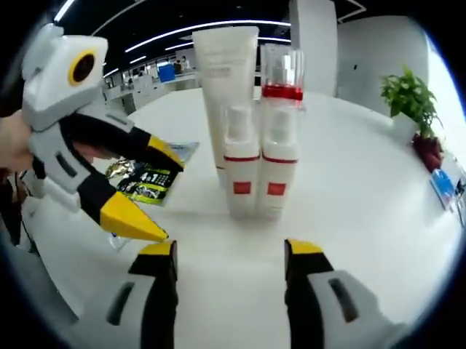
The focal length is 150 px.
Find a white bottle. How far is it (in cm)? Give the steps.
Location: (242, 148)
Opposite edges: (225, 162), (258, 162)
Apparent span = 258 - 225 = 33 px
Real span ≈ 2.5 cm
Distance from the camera = focal length · real span / apparent span = 150 · 2.5 / 33 = 11.4 cm
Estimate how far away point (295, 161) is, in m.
0.107
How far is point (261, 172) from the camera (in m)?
0.119
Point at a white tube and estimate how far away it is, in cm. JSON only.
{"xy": [226, 50], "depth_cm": 10.1}
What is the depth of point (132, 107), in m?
2.875
